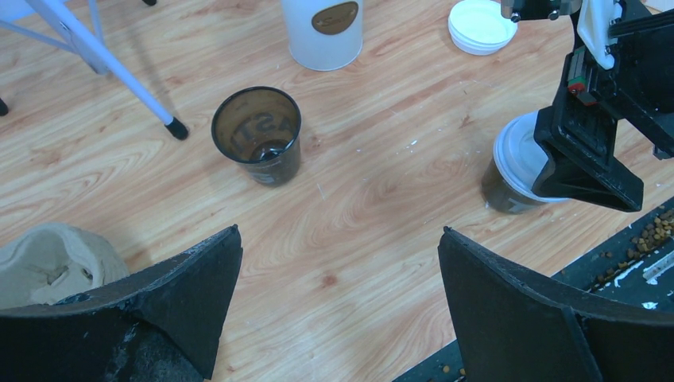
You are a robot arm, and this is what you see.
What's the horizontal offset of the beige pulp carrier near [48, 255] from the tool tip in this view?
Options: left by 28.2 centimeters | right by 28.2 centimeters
left by 28.2 centimeters
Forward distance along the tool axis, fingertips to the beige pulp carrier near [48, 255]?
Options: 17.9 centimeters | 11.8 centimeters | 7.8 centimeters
7.8 centimeters
